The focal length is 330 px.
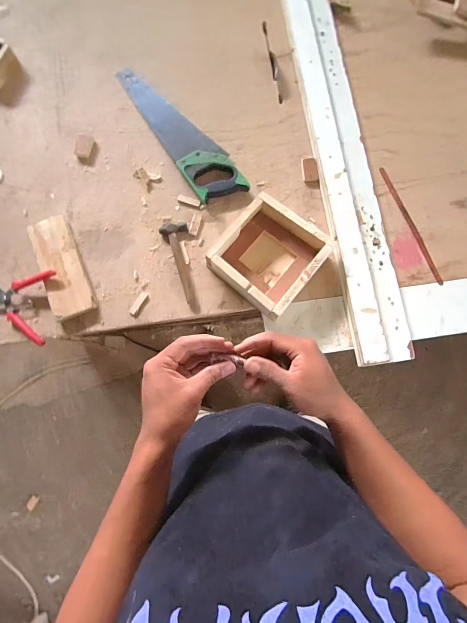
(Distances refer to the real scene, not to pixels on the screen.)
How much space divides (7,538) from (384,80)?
6.568 feet

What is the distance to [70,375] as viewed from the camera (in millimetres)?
1391

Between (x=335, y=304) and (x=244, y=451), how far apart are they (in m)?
0.417

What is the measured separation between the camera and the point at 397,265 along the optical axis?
0.739 metres

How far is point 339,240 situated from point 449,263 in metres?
0.266

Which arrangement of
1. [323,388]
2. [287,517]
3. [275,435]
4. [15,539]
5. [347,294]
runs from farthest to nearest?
[15,539]
[347,294]
[275,435]
[323,388]
[287,517]

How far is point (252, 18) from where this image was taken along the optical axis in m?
0.862

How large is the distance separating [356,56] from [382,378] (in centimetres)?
113.8

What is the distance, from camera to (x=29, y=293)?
694 mm

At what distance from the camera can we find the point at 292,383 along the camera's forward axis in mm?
373

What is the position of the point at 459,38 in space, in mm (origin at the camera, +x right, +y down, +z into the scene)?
(559, -676, 812)

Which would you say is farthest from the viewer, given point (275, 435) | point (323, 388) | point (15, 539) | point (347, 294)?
point (15, 539)

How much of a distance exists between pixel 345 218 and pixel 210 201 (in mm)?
306

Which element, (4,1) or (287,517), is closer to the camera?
(287,517)

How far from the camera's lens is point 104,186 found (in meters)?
0.756

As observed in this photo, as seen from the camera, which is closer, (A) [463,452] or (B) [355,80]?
(B) [355,80]

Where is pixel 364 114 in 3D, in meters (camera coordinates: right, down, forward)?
(0.324, -0.487, 0.811)

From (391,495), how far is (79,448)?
53.23 inches

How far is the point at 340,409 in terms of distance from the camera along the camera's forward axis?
37.7 cm

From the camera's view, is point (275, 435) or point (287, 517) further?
point (275, 435)

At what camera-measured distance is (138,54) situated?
0.845 m

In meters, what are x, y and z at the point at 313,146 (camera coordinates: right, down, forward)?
(0.188, -0.387, 0.768)

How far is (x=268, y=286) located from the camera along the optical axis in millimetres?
706
